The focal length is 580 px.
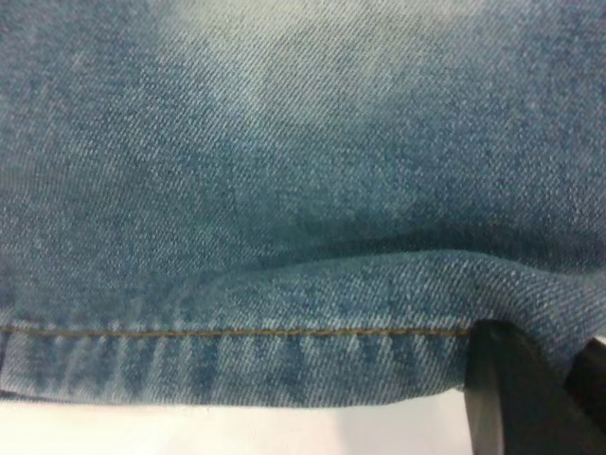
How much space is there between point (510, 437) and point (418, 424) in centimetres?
12.0

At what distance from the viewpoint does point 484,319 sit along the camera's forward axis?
0.124 metres

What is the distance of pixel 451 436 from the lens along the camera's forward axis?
19.7cm

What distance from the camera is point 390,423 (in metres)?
0.198

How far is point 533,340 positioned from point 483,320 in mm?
12

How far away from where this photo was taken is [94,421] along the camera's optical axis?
0.663ft

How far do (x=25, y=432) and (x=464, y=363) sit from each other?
16.1 centimetres

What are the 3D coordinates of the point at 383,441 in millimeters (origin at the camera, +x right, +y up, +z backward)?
(25, -71, -201)

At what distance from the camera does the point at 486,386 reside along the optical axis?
110 millimetres

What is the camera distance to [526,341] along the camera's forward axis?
0.114 m

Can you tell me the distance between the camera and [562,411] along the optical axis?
90 mm

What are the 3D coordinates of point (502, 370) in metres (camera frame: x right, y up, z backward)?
(0.034, -0.024, -0.104)

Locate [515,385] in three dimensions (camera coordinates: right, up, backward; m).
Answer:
(0.035, -0.025, -0.098)

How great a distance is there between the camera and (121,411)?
201 millimetres

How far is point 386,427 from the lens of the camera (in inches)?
7.85
